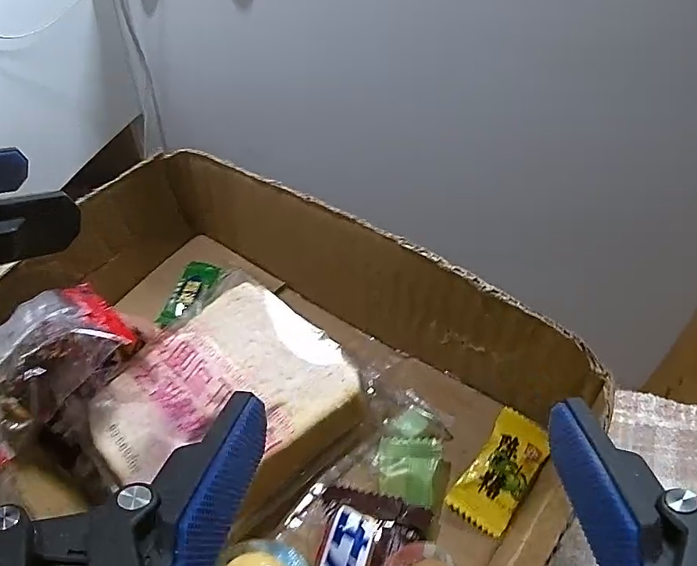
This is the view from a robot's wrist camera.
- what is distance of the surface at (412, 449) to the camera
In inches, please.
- It's roughly 7.0in from the lens.
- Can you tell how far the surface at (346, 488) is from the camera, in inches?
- Its depth is about 6.9in.
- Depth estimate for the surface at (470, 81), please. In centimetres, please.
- Maybe 52.4cm.
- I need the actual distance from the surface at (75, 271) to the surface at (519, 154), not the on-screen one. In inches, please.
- roughly 20.6in
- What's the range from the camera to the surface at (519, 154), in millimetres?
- The surface at (519, 154) sits about 572mm away.
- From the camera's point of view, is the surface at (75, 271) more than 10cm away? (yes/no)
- Yes.
